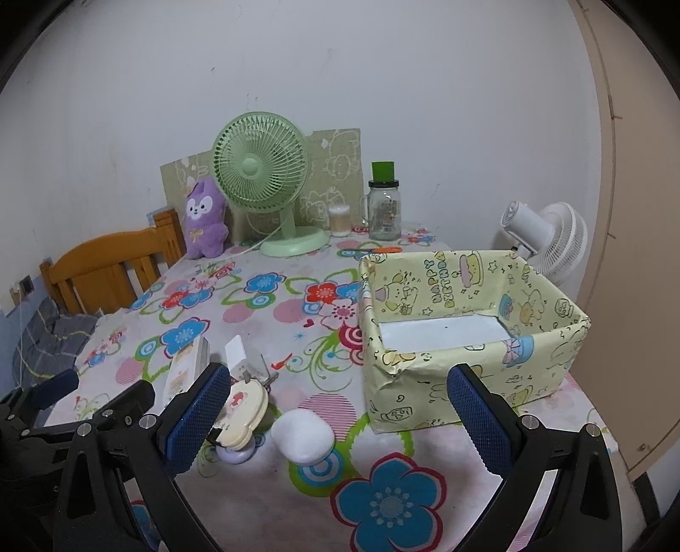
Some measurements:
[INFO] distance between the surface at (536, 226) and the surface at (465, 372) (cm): 71.2
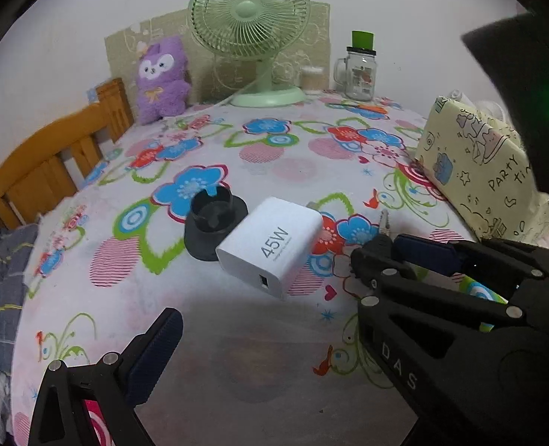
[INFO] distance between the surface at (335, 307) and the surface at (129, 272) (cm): 15.3
